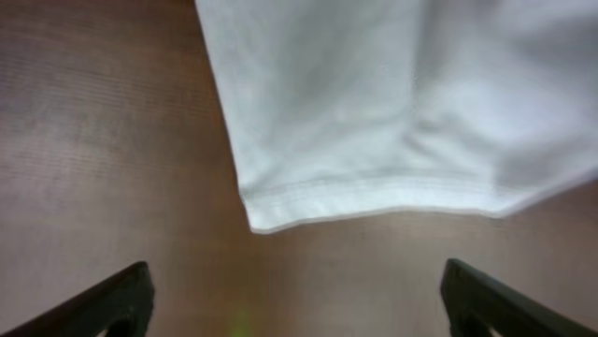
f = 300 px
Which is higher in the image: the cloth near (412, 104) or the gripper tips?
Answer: the cloth near (412, 104)
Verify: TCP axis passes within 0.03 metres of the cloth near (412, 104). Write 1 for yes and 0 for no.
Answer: 0
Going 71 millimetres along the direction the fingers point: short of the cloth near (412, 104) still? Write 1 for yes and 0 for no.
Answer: 0
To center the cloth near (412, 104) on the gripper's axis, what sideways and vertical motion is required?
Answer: right by 0.043 metres and up by 0.044 metres
